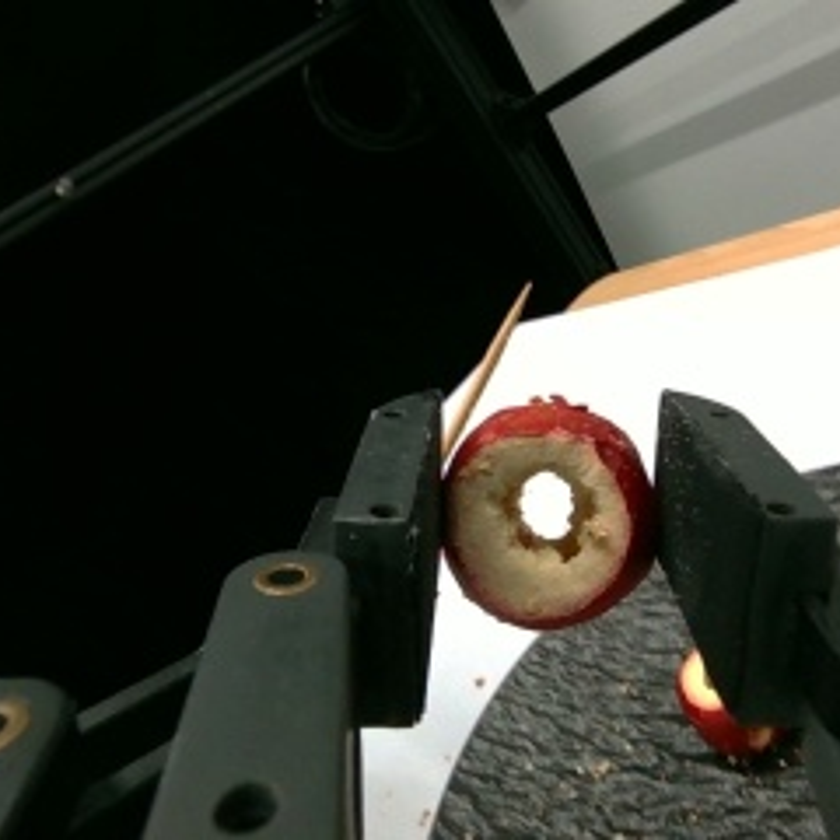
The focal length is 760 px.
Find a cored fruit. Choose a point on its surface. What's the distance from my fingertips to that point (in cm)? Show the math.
Where the fingertips would meet: at (551, 463), depth ≈ 11.2 cm
Cored fruit: at (547, 579), depth ≈ 10.0 cm
Ahead = object depth - fingertip depth = 10.0 - 11.2 = -1.2 cm
Right of the fingertips ≈ -0.1 cm
Down from the fingertips ≈ 1.4 cm
Total distance = √(ahead² + right² + down²) = √((-1.2)² + (-0.1)² + 1.4²) = 1.8 cm
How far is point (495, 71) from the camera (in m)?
1.525
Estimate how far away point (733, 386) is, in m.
0.361
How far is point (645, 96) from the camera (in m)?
1.611
